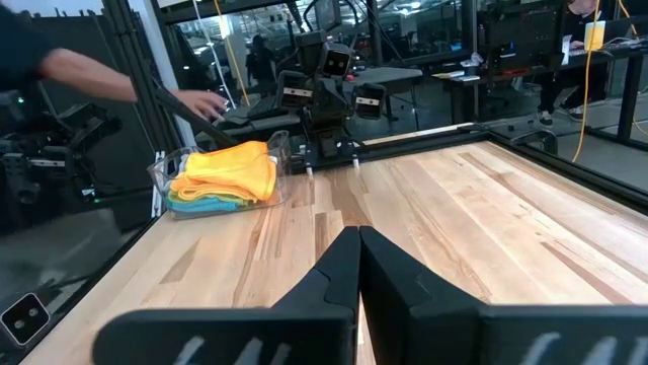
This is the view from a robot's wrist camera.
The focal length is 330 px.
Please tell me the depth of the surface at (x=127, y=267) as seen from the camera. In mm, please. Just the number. 486
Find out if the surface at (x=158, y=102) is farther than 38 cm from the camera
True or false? true
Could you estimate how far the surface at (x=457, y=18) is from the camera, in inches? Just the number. 133.3
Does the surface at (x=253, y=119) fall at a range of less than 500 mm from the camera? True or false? false
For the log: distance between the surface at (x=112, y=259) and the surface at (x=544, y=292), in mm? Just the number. 585
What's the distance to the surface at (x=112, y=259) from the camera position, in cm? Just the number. 51.3
